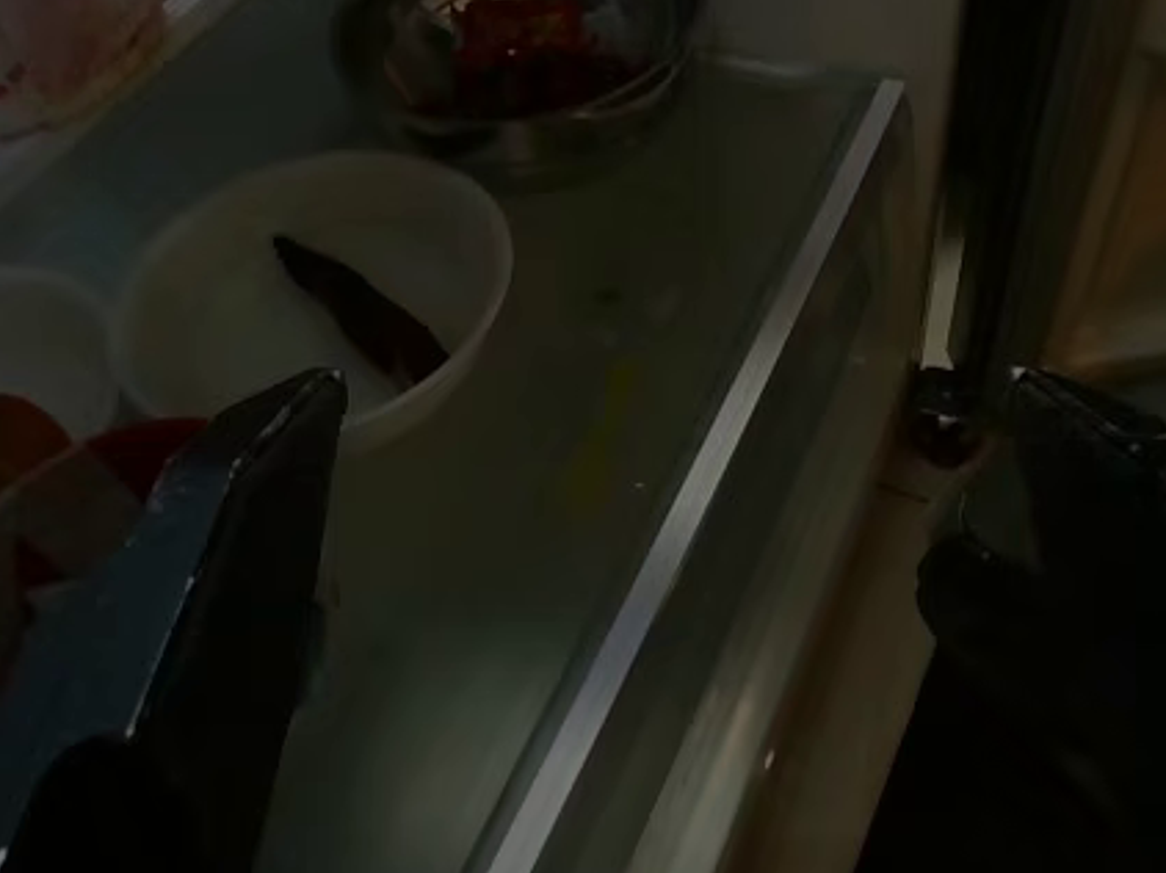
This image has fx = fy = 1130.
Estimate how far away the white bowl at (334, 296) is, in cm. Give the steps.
Real size ≈ 14.9 cm
Endpoints: (141, 258), (488, 326)
Size in the image = sqrt((488 - 141)^2 + (326 - 258)^2) = 354 px
Distance = focal length * real size / size in the image = 1130 * 14.9 / 354 = 47.6 cm
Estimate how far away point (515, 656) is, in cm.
38.8
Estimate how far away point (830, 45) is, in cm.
56.9
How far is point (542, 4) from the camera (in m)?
0.572
